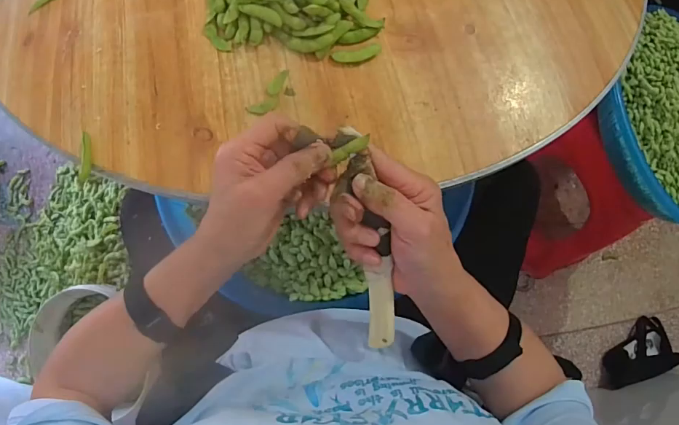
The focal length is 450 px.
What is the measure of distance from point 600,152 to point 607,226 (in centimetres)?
16.2

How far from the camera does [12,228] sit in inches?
43.27

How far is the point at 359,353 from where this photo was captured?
1.362 ft

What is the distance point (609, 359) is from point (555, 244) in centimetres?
47.2

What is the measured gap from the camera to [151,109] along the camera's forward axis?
404mm

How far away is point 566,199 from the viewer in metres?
1.222

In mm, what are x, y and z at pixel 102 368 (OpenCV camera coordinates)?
(-186, 133, 312)

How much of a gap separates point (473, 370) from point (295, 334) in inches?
6.96

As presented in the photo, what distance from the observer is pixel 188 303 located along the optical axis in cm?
33.4

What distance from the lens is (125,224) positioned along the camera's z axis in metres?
0.647

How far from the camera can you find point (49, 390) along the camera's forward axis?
301mm

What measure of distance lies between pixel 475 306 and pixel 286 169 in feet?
0.620

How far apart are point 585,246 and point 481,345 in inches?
25.96

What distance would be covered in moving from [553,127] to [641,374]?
1.068m

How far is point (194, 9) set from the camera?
426 mm

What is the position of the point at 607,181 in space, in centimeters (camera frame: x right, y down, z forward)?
(50.3, -4.3, 72.7)

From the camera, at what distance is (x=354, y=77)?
16.58 inches

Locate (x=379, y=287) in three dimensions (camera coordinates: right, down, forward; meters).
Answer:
(0.033, 0.061, 0.359)
